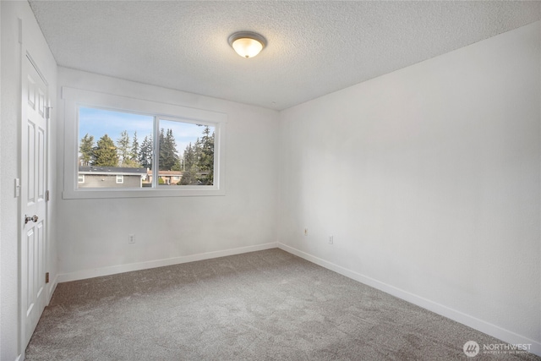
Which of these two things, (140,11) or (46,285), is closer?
(140,11)

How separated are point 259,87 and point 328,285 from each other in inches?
104

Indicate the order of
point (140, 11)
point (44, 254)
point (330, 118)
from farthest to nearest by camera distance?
1. point (330, 118)
2. point (44, 254)
3. point (140, 11)

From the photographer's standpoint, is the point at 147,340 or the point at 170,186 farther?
the point at 170,186

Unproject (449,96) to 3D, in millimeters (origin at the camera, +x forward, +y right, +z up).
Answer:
(2490, 1661, 777)

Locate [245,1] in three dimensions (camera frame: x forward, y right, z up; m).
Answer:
(1.87, -0.17, 1.25)

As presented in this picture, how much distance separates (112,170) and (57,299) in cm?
152

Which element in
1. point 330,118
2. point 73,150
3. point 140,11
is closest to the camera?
point 140,11

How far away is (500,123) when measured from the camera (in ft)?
7.14

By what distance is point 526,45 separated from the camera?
2.06 m

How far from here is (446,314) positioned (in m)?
2.46

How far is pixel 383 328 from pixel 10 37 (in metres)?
3.33

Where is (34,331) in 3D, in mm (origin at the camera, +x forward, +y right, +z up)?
(2105, -1856, -1188)

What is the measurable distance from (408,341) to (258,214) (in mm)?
2854

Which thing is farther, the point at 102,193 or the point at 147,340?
the point at 102,193

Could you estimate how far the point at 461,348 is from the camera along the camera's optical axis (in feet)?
6.62

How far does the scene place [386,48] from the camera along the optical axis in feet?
8.17

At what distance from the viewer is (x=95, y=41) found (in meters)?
2.44

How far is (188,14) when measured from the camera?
2031 millimetres

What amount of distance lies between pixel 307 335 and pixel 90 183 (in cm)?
299

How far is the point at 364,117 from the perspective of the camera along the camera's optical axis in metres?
3.28

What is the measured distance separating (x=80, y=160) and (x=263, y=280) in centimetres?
264

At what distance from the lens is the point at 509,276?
211 centimetres
